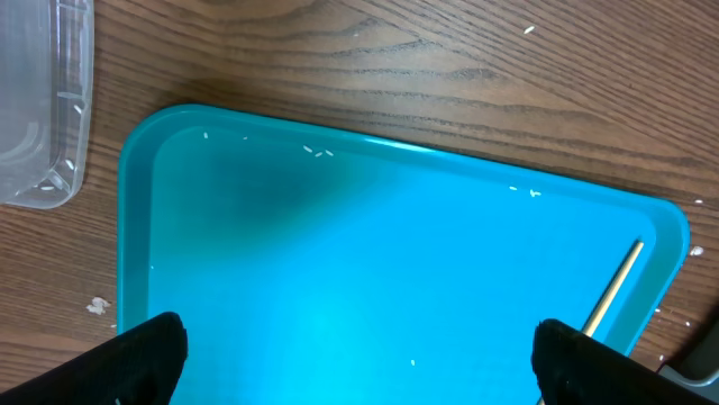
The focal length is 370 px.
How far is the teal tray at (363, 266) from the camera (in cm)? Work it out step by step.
True size ~ 41.7 cm
Edges: (118, 253), (681, 261)
Size in pixels = sqrt((681 - 118)**2 + (261 - 253)**2) = 563 px
Distance = focal length * true size / size in pixels = 370 * 41.7 / 563 = 27.4 cm
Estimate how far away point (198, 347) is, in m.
0.283
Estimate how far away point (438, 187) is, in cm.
25.7
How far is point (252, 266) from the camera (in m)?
0.264
